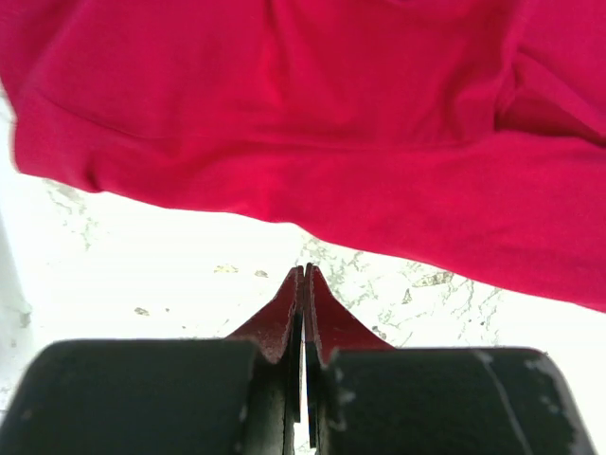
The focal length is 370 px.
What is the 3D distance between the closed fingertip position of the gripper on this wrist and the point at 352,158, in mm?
71

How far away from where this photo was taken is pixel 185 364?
0.03 meters

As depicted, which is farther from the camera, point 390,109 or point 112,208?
point 112,208

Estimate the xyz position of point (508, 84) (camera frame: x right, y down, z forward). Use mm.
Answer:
(98, -70, 179)

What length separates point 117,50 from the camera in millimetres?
153

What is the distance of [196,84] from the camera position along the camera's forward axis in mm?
169

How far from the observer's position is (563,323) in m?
0.24

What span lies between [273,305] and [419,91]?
131 mm

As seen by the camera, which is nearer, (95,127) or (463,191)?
(95,127)

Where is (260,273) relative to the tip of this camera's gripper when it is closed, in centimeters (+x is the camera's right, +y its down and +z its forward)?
(-2.7, 0.8, 7.3)

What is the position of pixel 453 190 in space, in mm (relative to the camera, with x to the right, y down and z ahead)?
(77, -21, 198)

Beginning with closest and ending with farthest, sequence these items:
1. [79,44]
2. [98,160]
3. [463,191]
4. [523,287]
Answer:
[79,44], [98,160], [463,191], [523,287]

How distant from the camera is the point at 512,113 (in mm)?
183

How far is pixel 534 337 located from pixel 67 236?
30.1 cm

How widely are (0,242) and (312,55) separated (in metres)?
0.20

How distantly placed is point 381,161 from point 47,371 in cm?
17.5

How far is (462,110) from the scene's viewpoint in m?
0.18

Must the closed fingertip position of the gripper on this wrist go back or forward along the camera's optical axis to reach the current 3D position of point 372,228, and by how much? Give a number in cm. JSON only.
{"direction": "forward", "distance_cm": 5.8}

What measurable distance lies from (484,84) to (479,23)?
0.03m

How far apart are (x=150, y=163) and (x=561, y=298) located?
253mm

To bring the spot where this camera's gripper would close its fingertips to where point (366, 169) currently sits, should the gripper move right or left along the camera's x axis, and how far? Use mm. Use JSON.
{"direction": "right", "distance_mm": 32}

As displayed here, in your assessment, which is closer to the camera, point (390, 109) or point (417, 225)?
point (390, 109)

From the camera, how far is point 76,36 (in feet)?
0.48

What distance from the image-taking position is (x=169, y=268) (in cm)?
21.9

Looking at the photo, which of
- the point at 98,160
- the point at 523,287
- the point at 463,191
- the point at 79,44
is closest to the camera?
the point at 79,44

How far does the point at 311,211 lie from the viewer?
203mm

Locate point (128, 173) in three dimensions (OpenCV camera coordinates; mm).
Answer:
(-89, -27, 182)
